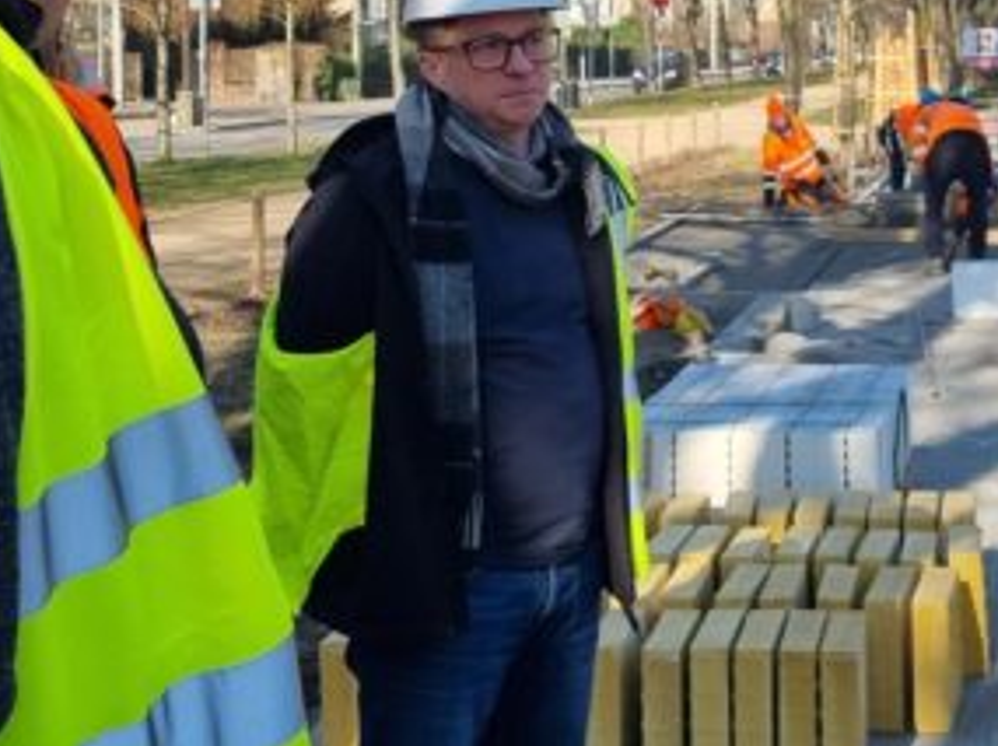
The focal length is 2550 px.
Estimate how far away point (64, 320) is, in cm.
152.1
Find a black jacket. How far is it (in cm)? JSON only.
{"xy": [404, 432], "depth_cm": 273.9}
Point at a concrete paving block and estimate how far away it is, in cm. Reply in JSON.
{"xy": [891, 649], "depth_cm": 389.6}
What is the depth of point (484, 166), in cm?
291.1
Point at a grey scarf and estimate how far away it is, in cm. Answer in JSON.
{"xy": [456, 257], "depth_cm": 280.6}
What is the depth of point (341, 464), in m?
2.75
